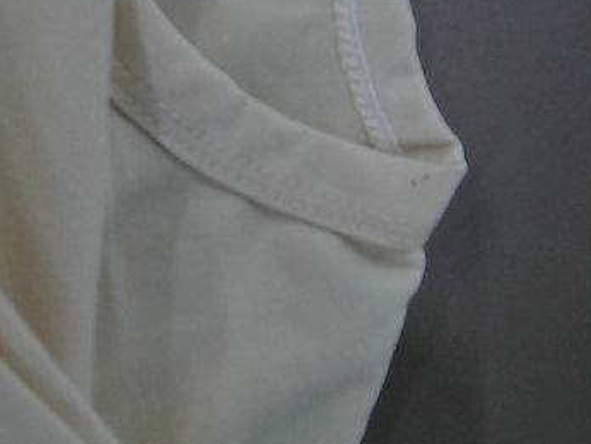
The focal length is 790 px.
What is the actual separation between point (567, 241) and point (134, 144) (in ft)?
0.316

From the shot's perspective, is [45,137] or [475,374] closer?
[45,137]

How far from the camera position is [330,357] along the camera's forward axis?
0.154 metres

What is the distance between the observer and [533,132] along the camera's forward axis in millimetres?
172

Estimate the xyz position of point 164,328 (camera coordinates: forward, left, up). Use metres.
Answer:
(0.148, 0.024, -0.020)

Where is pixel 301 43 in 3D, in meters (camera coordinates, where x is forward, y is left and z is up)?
(0.155, -0.001, 0.035)

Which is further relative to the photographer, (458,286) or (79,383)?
(458,286)

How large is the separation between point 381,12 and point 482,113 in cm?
3.1

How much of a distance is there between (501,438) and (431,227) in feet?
0.168

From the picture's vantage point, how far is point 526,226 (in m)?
0.172

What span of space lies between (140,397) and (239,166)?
47 millimetres

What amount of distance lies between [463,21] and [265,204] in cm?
5.9

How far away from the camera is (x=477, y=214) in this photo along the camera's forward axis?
0.169m

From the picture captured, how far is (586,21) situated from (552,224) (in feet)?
0.150

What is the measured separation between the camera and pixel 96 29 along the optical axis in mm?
141

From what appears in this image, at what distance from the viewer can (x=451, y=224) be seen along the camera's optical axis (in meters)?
0.168

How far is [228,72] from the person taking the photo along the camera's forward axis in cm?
15.1

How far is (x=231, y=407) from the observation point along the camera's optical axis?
0.151 metres

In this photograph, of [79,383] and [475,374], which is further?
[475,374]

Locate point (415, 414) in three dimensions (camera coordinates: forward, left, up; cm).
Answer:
(16.7, -2.5, -4.0)

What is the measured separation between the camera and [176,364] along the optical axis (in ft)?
0.488
